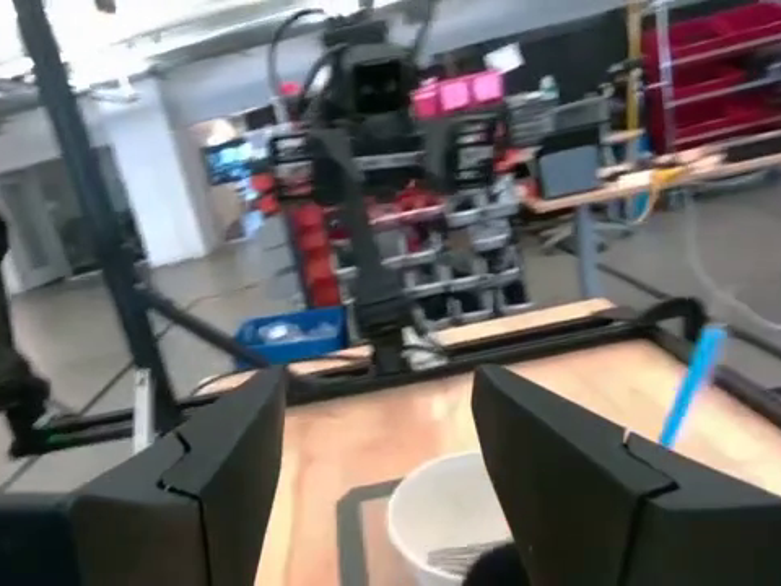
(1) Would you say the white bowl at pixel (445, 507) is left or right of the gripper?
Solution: Right.
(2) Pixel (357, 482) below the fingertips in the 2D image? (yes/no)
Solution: Yes.
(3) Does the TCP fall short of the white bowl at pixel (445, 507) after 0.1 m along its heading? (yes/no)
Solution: Yes.
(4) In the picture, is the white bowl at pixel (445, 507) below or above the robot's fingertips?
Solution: Below.
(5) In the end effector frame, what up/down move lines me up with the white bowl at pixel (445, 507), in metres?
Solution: Down 0.284 m.
